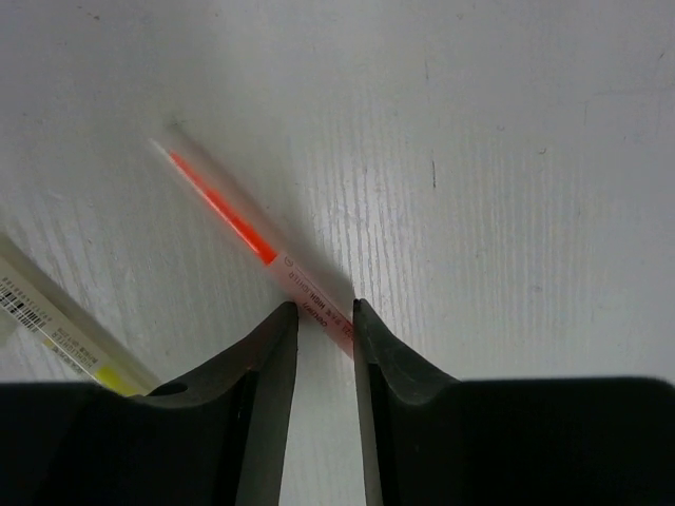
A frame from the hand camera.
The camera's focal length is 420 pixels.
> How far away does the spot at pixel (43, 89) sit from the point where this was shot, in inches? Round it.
~5 inches
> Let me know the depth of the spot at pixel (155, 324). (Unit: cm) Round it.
~14 centimeters
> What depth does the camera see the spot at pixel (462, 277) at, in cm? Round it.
~16 centimeters
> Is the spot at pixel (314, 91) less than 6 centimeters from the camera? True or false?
false
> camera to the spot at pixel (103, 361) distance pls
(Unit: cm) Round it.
~14 centimeters
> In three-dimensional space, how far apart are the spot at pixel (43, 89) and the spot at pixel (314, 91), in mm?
~79 millimeters
